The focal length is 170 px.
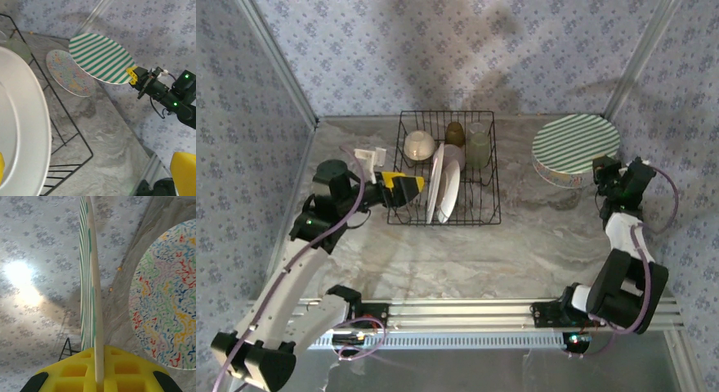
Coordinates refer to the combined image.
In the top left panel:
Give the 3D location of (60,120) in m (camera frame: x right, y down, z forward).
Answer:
(-0.119, 0.071, 0.525)

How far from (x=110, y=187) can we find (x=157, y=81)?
358 millimetres

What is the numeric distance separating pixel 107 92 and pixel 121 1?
44.1 centimetres

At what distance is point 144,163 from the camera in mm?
707

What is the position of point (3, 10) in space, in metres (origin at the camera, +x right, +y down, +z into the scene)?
(-0.326, -0.303, 0.552)

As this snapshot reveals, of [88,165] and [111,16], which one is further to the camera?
[111,16]

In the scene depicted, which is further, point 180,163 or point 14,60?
point 14,60

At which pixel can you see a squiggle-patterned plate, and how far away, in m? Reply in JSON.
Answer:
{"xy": [67, 74], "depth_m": 0.690}

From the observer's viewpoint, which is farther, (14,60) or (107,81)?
(107,81)

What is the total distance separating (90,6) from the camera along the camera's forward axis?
31.90 inches

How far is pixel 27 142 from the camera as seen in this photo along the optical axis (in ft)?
0.627

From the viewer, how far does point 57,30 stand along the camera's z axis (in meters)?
0.816

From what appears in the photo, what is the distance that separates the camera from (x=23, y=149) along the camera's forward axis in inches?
7.60

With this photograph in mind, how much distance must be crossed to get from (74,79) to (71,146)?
30.8cm

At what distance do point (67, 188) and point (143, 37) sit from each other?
2.224ft

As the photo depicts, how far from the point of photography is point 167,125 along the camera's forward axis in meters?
0.783

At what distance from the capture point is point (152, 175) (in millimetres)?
701

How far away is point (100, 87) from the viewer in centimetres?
84.3
